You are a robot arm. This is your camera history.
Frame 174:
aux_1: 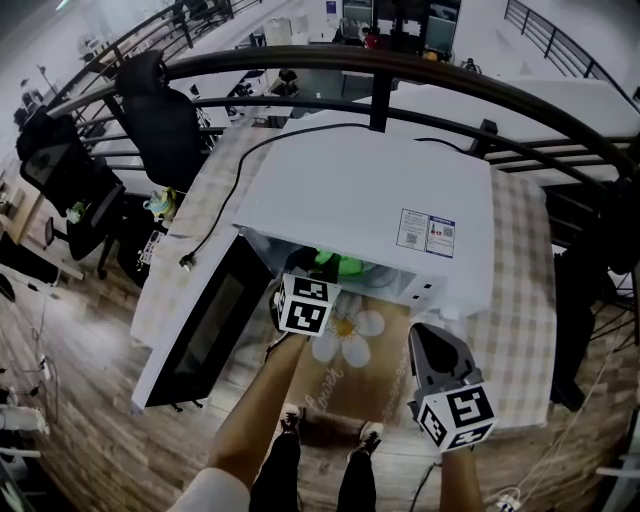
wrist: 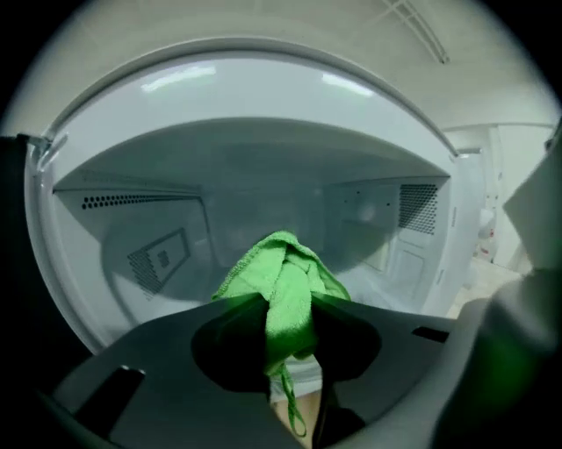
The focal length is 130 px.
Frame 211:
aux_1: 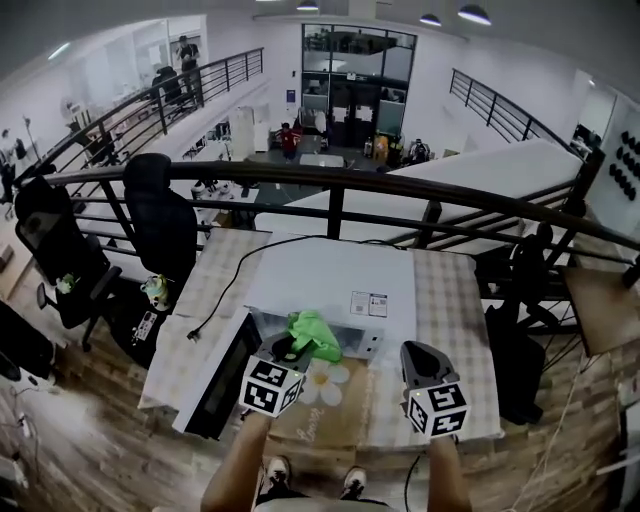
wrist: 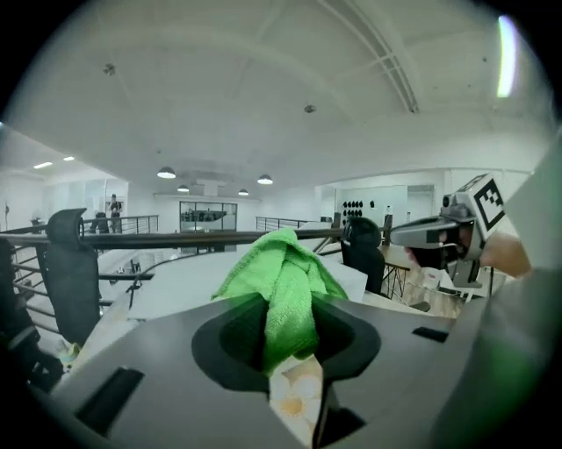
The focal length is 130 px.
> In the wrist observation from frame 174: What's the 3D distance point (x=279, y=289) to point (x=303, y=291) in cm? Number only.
1.8
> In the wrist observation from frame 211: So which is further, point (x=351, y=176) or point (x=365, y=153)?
point (x=351, y=176)
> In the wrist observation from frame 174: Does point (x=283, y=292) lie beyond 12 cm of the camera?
No
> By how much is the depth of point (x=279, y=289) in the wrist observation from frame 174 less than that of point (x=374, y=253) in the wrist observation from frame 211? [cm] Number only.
52.0
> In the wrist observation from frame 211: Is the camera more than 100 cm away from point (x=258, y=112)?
Yes
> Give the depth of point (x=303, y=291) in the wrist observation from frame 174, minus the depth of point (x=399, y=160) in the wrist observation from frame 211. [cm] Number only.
-195.3
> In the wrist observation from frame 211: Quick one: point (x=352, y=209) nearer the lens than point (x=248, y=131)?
No
